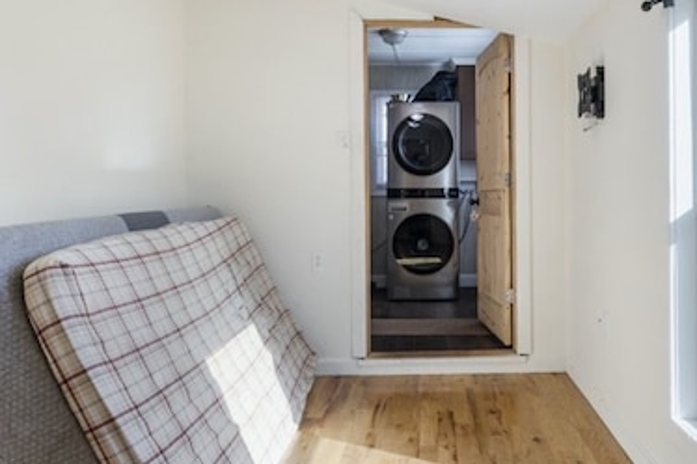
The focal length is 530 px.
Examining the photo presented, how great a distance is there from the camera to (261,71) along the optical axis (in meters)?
3.20

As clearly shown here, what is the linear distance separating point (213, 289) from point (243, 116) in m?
1.25

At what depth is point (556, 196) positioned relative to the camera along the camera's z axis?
9.93 feet

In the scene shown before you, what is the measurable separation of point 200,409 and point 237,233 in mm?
1156

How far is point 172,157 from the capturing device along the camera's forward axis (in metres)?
3.12

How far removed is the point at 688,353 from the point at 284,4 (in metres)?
2.75

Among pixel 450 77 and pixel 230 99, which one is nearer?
pixel 230 99

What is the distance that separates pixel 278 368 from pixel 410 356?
3.09 feet

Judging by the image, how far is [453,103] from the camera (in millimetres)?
4680

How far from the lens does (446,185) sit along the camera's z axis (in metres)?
4.76

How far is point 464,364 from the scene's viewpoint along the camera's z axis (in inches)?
125

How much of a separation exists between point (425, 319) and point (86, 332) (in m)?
2.87

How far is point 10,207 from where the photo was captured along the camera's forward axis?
78.4 inches

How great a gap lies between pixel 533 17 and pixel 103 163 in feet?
7.02

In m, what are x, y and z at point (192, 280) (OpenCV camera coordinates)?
(-0.58, 0.18, 2.25)

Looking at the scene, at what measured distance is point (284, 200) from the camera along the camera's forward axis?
3.25m

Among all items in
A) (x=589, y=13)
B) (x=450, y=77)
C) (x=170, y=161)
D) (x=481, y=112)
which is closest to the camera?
(x=589, y=13)

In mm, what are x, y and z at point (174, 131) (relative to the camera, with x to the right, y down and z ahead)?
(-924, -563, 3128)

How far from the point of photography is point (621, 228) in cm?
205

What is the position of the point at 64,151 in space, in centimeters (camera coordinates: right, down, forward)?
(-104, -31, 224)

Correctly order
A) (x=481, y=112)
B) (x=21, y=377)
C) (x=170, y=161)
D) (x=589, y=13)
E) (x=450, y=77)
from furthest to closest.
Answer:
(x=450, y=77) → (x=481, y=112) → (x=170, y=161) → (x=589, y=13) → (x=21, y=377)

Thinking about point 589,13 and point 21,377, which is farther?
point 589,13
